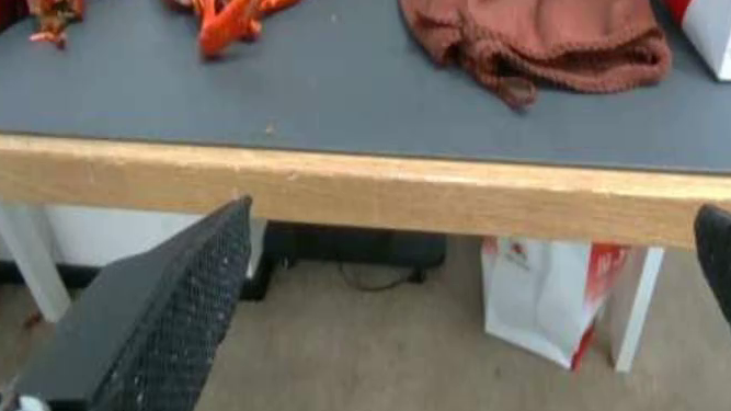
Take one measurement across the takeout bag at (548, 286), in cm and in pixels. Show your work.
Real size ≈ 25.3 cm
Edges: (483, 258), (601, 310)
Size in pixels = √((601 - 483)² + (310 - 258)²) = 129 px
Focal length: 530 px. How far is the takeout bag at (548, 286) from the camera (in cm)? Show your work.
Depth = focal length · real size / size in pixels = 530 · 25.3 / 129 = 103.9 cm
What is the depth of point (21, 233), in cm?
111.8
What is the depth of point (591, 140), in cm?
24.6
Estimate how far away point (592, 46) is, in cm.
27.4
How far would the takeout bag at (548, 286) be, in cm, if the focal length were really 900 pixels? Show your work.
Depth = focal length · real size / size in pixels = 900 · 25.3 / 129 = 176.5 cm
